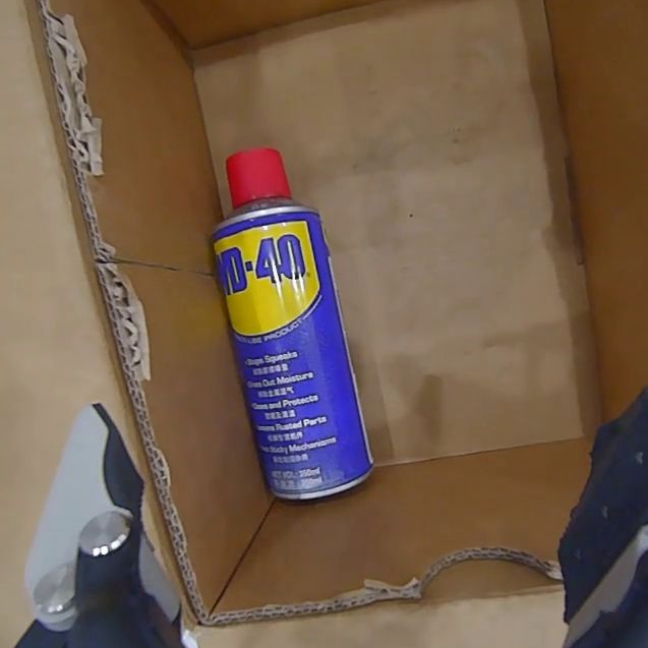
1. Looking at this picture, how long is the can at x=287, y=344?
193 mm.
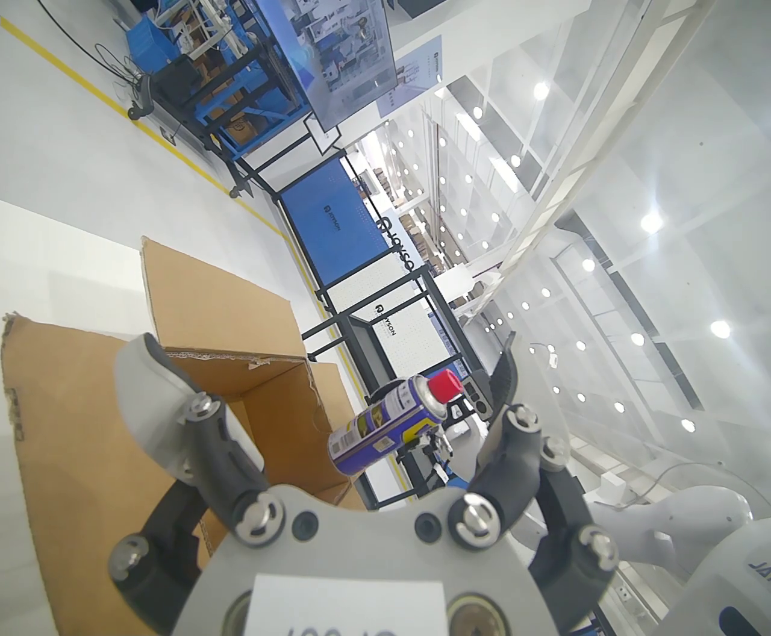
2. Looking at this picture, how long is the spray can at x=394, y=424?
193 mm.
